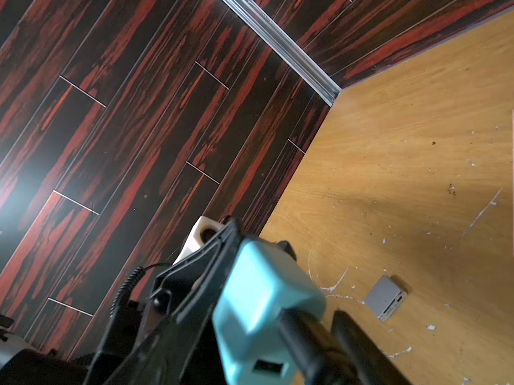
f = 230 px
What vertical jog, in the gripper's frame, puts the fingertips in line with the teal charger @ column 264, row 303?
[A] 1.0 inches down [B] 1.0 inches up
B
how far is the teal charger @ column 264, row 303 off the gripper centerline, left or right (inches)?
0.2 inches right
